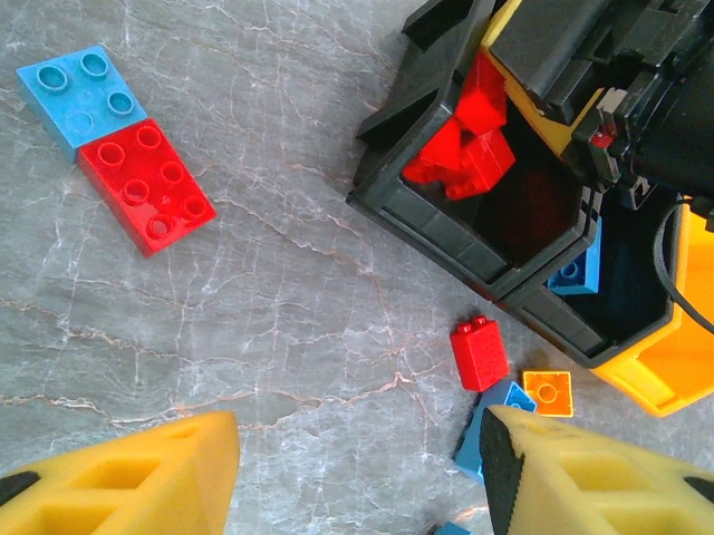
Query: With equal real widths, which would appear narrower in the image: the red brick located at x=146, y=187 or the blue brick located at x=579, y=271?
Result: The blue brick.
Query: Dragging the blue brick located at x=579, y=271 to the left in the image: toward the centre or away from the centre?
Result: Toward the centre.
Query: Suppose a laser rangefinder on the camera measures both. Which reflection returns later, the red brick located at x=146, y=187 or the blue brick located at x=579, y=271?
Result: The blue brick.
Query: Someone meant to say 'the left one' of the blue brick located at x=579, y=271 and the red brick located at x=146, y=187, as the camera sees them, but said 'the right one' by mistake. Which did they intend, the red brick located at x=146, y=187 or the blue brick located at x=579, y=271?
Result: The red brick.
